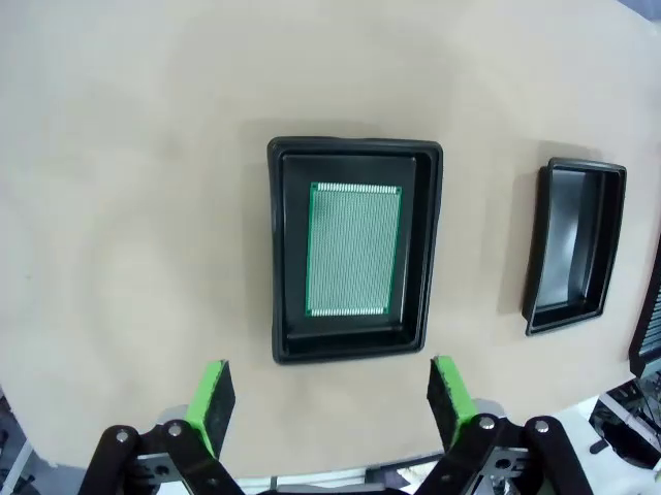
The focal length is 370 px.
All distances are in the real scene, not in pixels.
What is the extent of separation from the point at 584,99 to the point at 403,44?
0.730 ft

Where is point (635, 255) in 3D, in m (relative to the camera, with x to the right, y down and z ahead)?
(0.434, 0.005, 0.402)

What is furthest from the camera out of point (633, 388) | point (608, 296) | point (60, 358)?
point (633, 388)

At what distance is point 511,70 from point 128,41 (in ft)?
1.133

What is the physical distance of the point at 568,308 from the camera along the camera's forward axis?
1.268 ft

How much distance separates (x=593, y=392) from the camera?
18.68 inches

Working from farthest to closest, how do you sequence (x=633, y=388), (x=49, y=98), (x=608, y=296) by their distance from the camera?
1. (x=633, y=388)
2. (x=608, y=296)
3. (x=49, y=98)

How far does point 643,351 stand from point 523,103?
474 millimetres

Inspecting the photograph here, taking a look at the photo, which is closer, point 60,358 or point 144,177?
point 144,177

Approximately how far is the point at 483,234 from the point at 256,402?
287 mm

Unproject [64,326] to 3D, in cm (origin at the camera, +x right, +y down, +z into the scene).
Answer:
(-26.7, 7.5, 30.0)

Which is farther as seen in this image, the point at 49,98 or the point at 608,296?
the point at 608,296

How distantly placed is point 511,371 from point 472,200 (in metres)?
0.234

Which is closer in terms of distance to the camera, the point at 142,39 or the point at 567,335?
the point at 142,39

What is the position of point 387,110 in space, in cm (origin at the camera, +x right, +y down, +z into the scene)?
(4.7, -11.8, 29.4)

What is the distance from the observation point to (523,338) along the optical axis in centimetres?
39.8

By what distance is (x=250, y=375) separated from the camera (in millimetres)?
348

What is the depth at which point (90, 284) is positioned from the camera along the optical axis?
0.293 meters

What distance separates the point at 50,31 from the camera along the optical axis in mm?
217

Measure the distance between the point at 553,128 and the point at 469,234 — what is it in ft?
0.489

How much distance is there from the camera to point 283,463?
39.2cm

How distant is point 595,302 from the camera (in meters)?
0.382

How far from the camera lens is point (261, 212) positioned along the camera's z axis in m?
0.303
